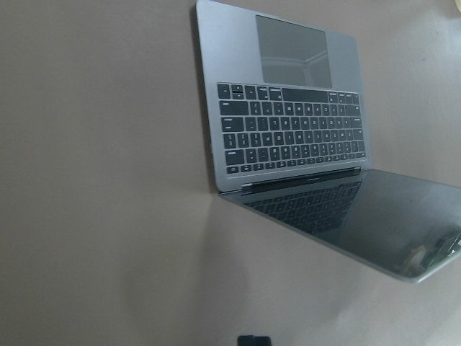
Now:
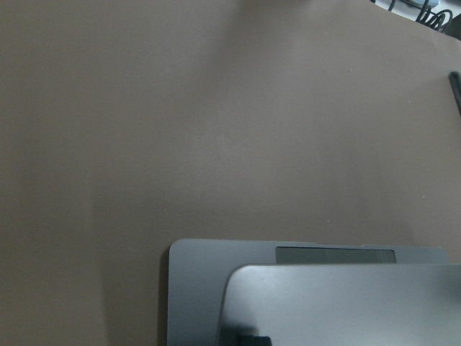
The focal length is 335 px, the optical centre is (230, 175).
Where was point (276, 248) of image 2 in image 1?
[256, 15]
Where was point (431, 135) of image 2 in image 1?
out of view
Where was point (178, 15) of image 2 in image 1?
out of view
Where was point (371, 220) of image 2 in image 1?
[311, 13]
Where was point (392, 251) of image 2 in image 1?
[324, 32]
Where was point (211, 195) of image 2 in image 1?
out of view
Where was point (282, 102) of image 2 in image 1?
out of view
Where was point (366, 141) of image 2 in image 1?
out of view
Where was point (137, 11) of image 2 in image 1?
out of view
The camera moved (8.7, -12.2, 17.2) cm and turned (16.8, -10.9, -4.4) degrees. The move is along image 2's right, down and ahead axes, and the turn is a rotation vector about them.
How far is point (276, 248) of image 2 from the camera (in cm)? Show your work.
Same point in image 1: (256, 15)
Lens distortion: small
With the camera's turn undone = (256, 15) rotated by (-16.8, 10.9, 4.4) degrees = (325, 125)
Disparity in y = 125 - 248 = -123 px
Pixels from centre = 125 - 175 = -50 px
Depth = (focal length × move down - pixels from centre × move ahead) / disparity = (335 × (-12.2) - (-50) × 17.2) / (-123) = (-4087 - (-860)) / (-123) = -3227 / (-123) = 26.2 cm
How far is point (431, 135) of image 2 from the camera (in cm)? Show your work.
Same point in image 1: out of view, so can't triangulate
Depth ≈ 42.7 cm
